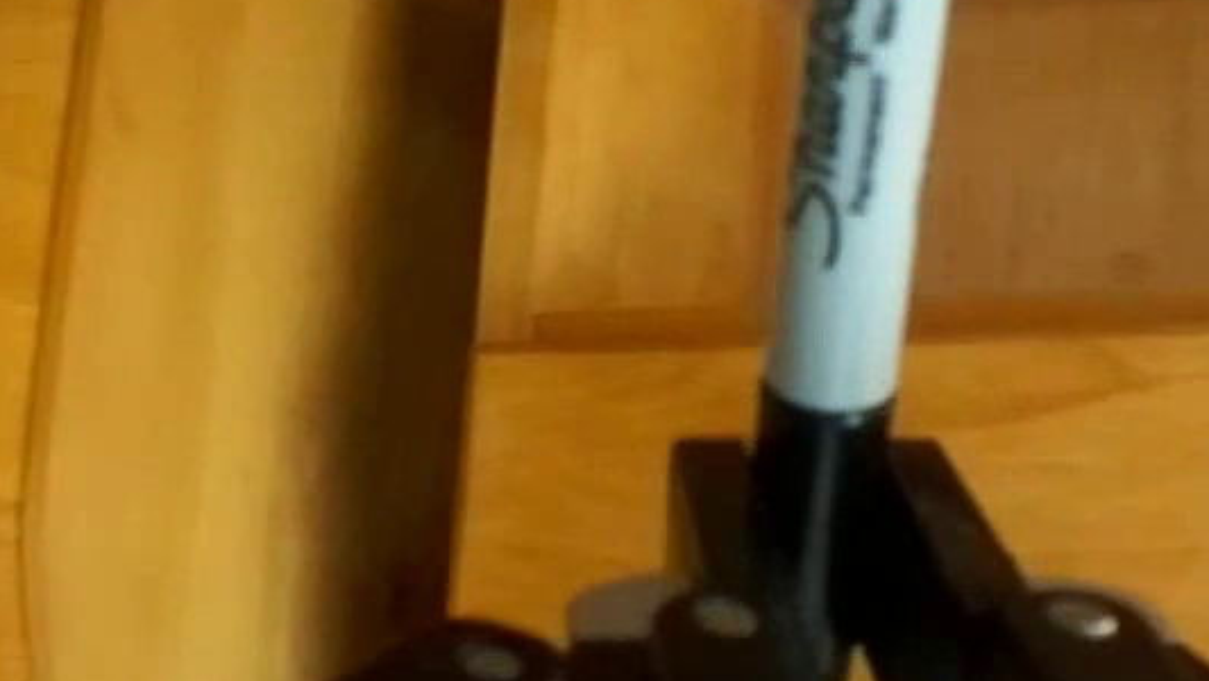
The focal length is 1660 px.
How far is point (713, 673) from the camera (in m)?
0.120
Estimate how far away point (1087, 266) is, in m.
0.473
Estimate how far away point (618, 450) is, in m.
0.374
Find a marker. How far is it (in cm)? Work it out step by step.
Location: (854, 282)
Endpoints: (800, 97), (933, 113)
Span in pixels = √((933 − 800)² + (113 − 97)²) = 134 px
Actual span ≈ 1.1 cm
Distance from the camera = focal length × actual span ÷ span in pixels = 1660 × 1.1 ÷ 134 = 13.6 cm
